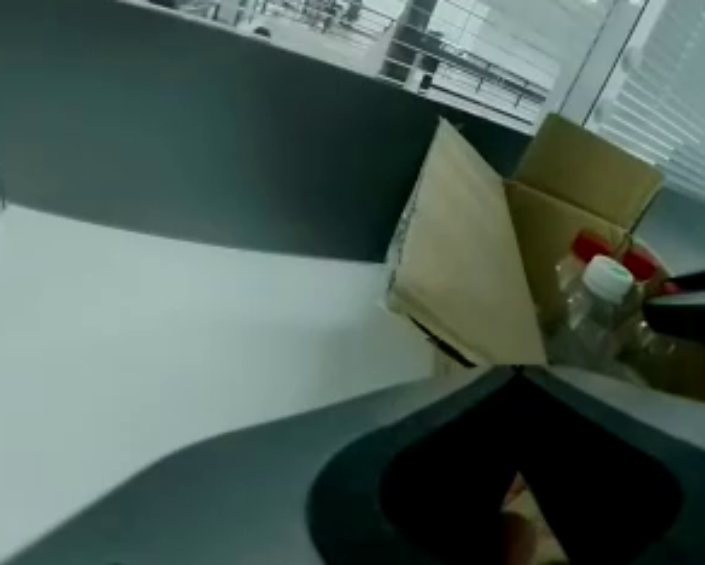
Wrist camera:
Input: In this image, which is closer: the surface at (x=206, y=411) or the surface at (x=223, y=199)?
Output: The surface at (x=206, y=411)
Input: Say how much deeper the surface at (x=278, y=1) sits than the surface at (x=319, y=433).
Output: 269 mm
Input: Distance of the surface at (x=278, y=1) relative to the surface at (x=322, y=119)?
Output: 148 mm
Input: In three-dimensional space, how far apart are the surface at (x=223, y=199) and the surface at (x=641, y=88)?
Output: 626 mm
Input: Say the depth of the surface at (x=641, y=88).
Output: 391 mm
